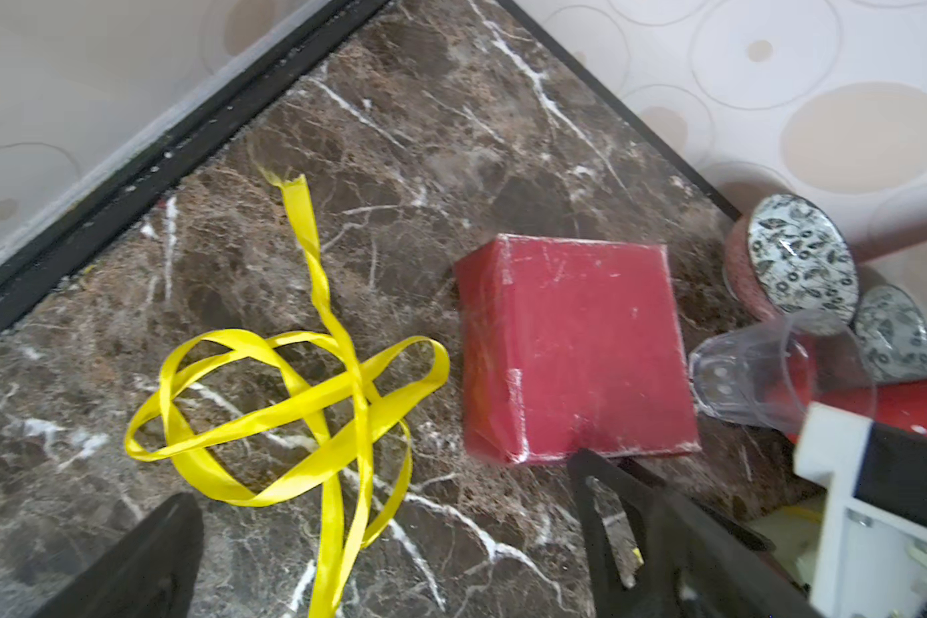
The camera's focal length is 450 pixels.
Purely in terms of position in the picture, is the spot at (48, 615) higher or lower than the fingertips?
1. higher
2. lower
2
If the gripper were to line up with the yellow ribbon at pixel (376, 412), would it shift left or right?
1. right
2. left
2
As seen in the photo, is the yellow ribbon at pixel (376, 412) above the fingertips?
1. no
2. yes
2
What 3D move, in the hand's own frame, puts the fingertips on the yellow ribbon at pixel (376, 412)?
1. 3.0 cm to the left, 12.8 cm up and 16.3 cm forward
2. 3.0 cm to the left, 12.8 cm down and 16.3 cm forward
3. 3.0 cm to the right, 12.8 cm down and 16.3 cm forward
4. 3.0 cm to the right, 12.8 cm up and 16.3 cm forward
2
